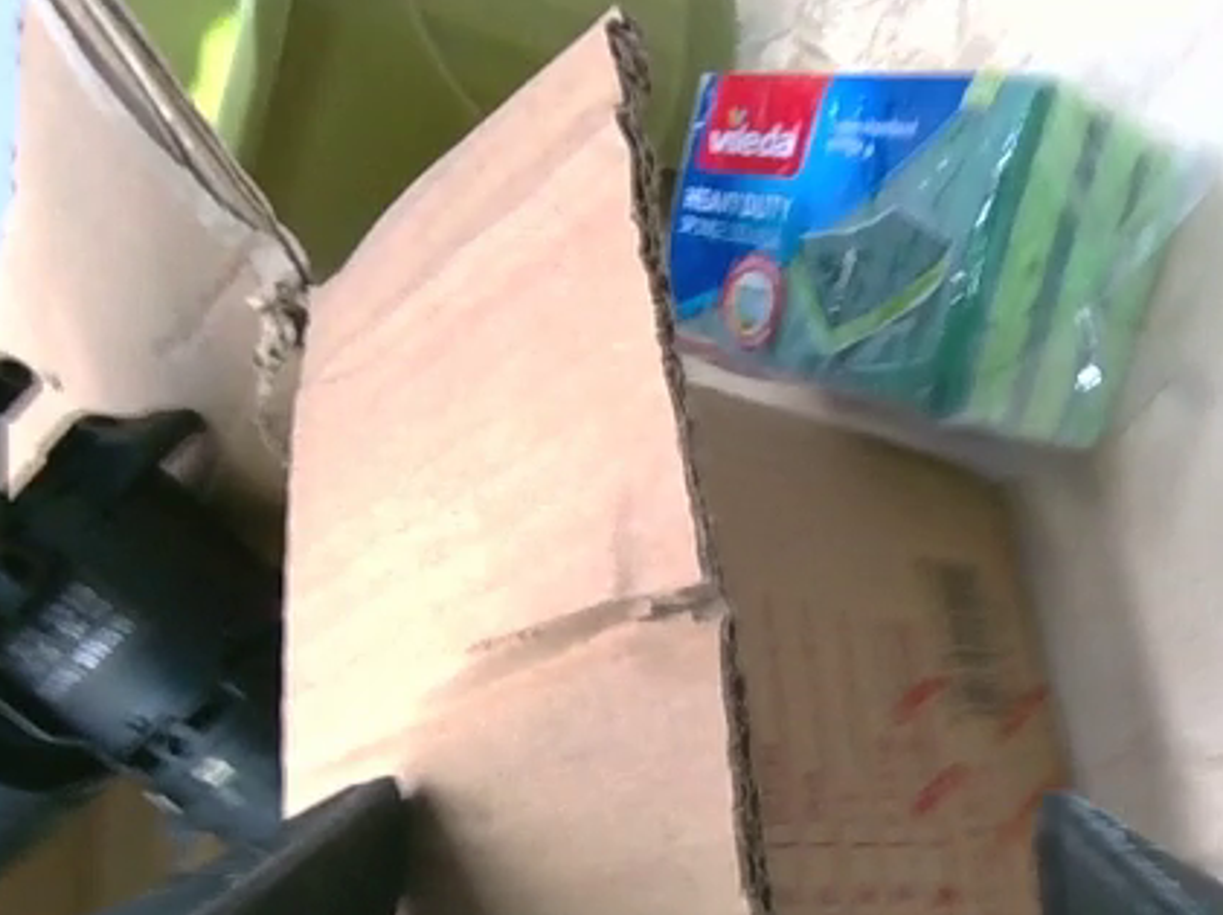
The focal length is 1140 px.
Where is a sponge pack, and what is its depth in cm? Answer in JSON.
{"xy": [933, 245], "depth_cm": 25.2}
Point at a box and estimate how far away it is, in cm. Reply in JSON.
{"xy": [689, 657], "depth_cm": 12.3}
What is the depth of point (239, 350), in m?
0.23
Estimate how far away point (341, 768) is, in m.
0.16
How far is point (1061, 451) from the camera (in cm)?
28.6
